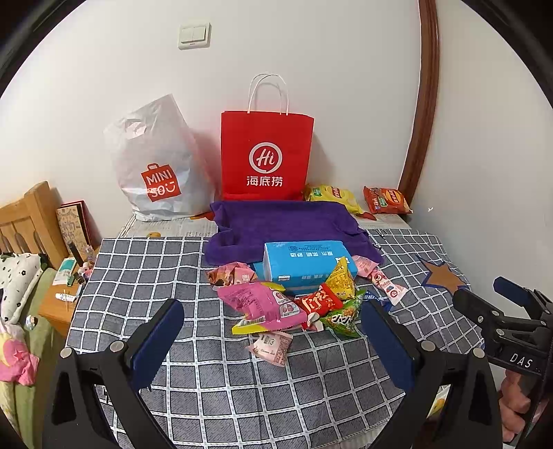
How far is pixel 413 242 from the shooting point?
0.536 m

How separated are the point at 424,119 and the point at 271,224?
704 mm

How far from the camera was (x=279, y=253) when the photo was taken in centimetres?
36.2

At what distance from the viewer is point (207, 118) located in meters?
0.510

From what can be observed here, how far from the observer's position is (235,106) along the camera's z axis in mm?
504

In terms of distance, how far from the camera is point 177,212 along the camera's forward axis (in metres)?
0.525

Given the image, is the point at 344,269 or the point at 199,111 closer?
the point at 344,269

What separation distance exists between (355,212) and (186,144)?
1.712 feet

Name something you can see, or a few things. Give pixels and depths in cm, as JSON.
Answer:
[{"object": "blue tissue pack", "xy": [306, 262], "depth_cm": 35.0}, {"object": "checked cloth", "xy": [242, 380], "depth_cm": 22.9}, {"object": "green packet", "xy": [342, 319], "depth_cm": 28.2}, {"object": "red paper bag", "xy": [266, 155], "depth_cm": 51.0}, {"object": "white Miniso plastic bag", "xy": [156, 165], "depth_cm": 42.6}, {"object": "pink bag", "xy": [266, 304], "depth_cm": 27.0}]

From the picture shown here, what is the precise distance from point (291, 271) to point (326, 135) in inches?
19.19

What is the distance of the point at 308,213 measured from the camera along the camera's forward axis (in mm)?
591

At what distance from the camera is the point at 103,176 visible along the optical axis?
0.525 m

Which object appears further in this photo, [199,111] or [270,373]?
[199,111]

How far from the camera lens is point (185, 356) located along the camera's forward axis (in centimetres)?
24.6

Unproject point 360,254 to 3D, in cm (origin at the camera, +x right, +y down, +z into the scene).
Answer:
(19.5, 3.3, 44.5)

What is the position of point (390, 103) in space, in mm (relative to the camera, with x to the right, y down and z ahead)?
(410, -475, 544)

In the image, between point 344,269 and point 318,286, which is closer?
point 344,269

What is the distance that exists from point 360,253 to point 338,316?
205 millimetres
